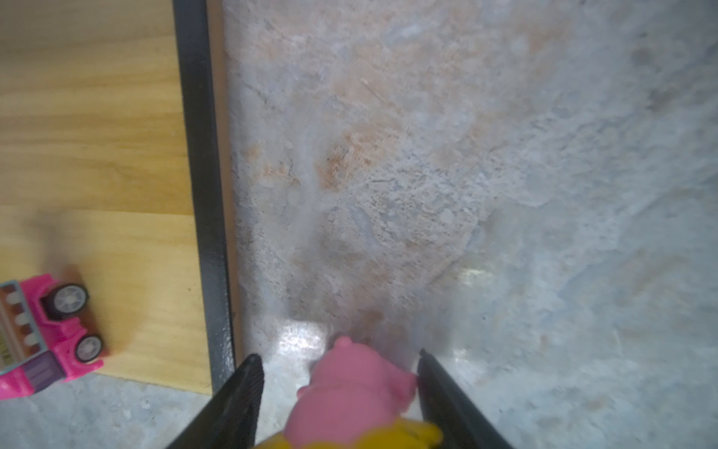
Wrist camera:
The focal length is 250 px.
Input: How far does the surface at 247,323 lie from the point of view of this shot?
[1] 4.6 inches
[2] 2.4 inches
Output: 1
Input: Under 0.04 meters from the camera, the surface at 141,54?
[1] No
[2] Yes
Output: 1
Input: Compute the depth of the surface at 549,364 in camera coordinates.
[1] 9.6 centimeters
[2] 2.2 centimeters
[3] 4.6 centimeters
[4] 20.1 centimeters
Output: 1
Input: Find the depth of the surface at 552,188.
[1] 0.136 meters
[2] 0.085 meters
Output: 2
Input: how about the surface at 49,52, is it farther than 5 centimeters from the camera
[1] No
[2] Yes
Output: 2
